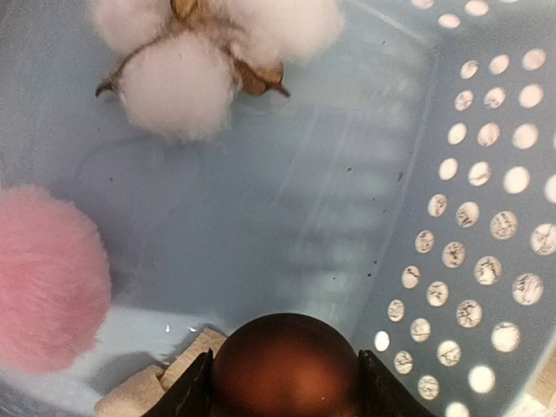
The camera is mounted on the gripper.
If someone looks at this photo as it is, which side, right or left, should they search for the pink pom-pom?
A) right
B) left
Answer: B
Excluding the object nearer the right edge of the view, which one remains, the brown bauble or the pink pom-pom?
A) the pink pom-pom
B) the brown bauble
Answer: A
